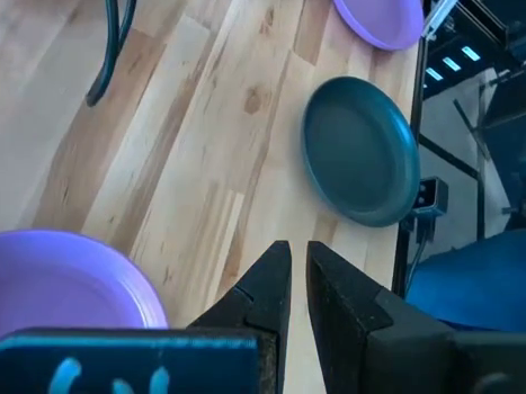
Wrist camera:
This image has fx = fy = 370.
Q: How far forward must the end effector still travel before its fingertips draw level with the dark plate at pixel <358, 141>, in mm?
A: 388 millimeters more.
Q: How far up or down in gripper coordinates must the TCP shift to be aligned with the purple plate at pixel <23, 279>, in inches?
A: Move 3.9 inches down.
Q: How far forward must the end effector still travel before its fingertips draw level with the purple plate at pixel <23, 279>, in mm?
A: 137 millimeters more.
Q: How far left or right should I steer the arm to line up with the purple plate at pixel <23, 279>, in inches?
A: About 7.7 inches left, I think.
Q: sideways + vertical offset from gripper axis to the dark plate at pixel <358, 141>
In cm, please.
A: The gripper should go 10.8 centimeters right and 4.4 centimeters down.
